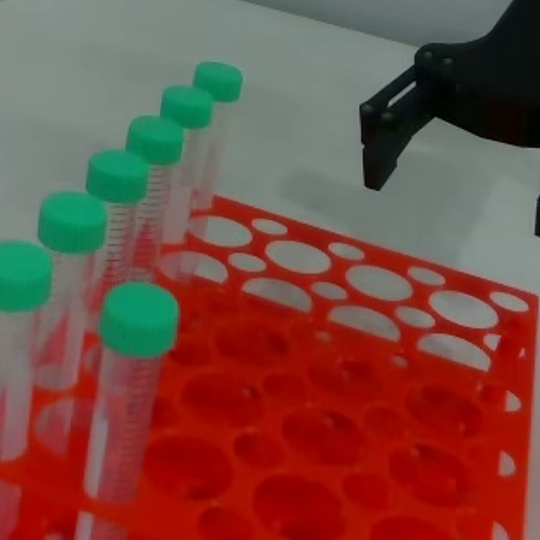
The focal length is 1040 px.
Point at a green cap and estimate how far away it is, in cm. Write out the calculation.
Position in the image: (138, 312)
Endpoints: (133, 357), (146, 282)
Apparent size = sqrt((146 - 133)**2 + (357 - 282)**2) = 76 px
Physical size ~ 2.1 cm
Distance = focal length * physical size / apparent size = 1040 * 2.1 / 76 = 28.7 cm
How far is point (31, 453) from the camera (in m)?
0.317
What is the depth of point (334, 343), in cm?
40.6
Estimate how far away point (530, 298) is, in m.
0.456
